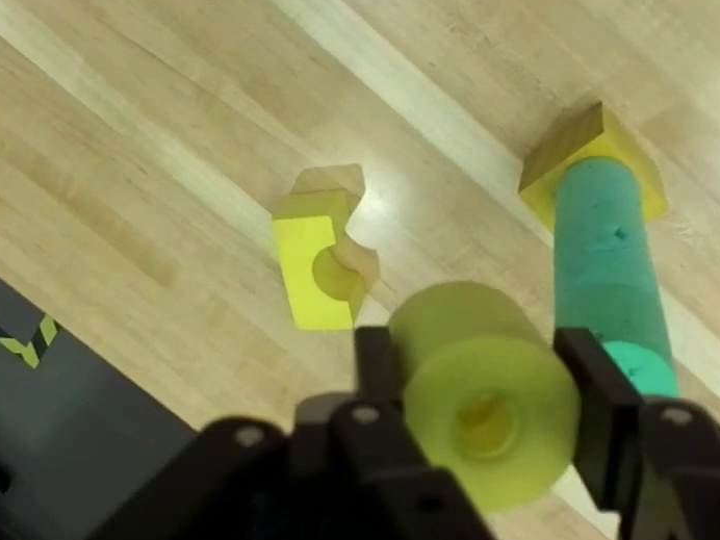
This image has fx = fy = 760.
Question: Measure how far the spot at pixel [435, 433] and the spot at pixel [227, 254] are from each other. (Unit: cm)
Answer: 37.7 cm.

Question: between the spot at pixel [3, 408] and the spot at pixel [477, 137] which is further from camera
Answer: The spot at pixel [3, 408].

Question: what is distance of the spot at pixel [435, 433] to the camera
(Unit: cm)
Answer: 14.5 cm.

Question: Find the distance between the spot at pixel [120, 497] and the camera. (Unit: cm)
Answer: 229.3 cm.

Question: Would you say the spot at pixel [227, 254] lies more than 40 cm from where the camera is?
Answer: Yes.

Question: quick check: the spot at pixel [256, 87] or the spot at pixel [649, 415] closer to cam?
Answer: The spot at pixel [649, 415].

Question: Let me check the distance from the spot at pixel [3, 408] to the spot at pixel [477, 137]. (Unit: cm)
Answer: 217.1 cm.

